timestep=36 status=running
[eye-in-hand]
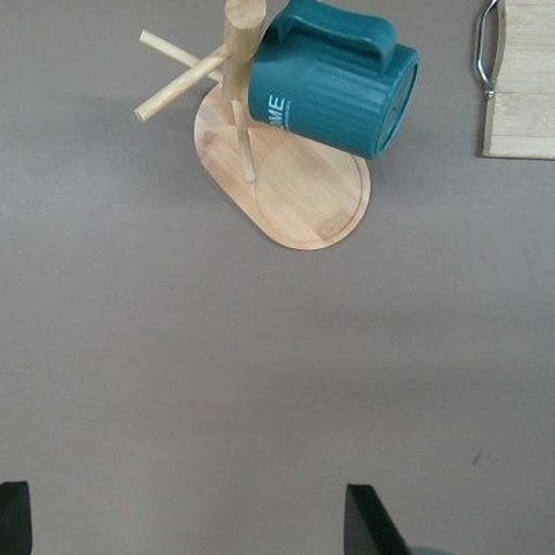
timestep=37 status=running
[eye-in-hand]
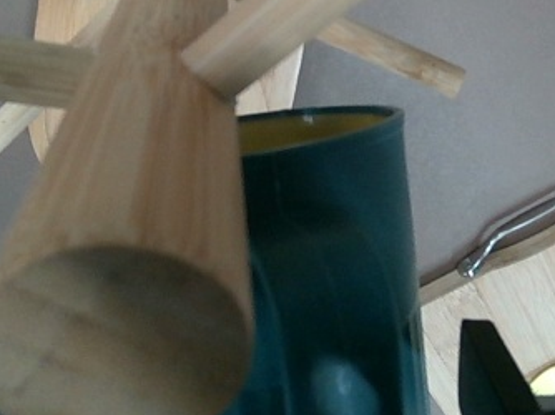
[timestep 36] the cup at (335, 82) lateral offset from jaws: right by 8.4 centimetres
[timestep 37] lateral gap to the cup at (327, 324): right by 1.3 centimetres
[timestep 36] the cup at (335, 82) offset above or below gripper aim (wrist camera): up by 19.6 centimetres
